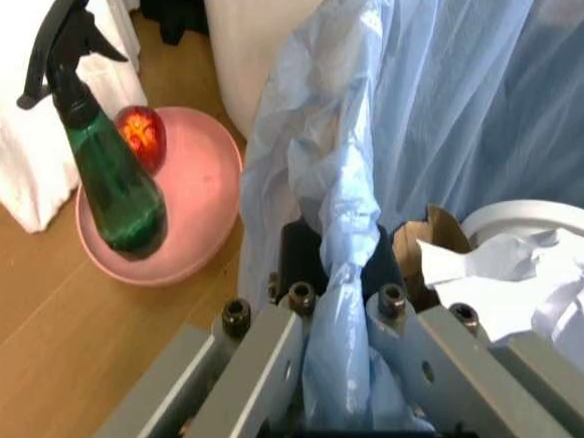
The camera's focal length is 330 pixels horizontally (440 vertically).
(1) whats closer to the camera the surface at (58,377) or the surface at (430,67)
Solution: The surface at (430,67) is the nearer one.
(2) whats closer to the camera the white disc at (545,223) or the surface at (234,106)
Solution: The white disc at (545,223) is the nearer one.
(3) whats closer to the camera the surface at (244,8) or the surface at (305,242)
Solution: The surface at (305,242) is the nearer one.
